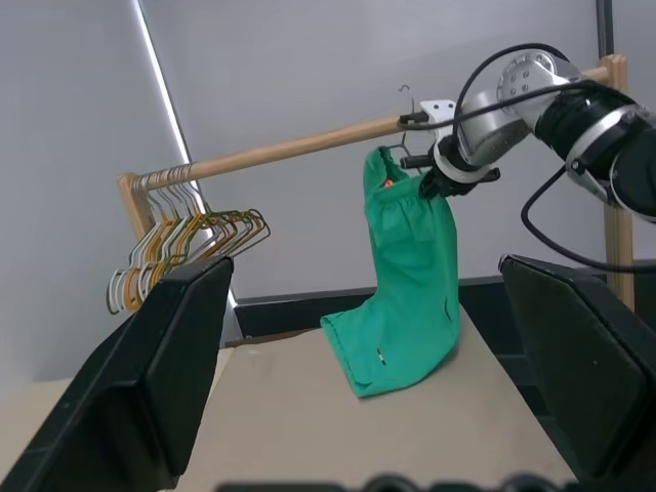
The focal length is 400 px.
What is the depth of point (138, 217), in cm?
68.3
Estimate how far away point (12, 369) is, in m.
0.663
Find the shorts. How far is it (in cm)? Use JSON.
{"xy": [407, 287], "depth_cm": 61.3}
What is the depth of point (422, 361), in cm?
51.0
